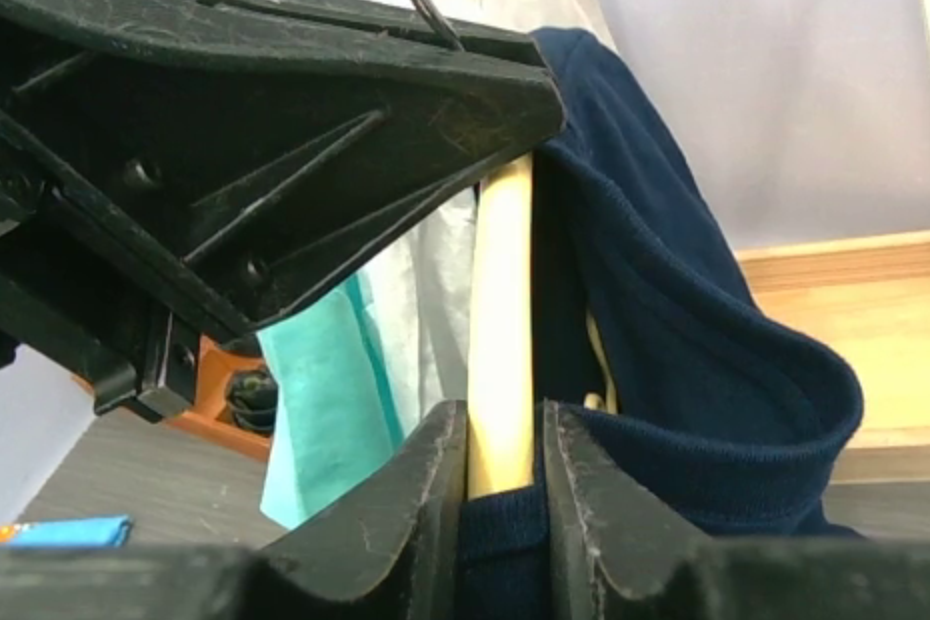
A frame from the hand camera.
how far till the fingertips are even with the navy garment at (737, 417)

0.023 m forward.

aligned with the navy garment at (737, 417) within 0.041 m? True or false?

false

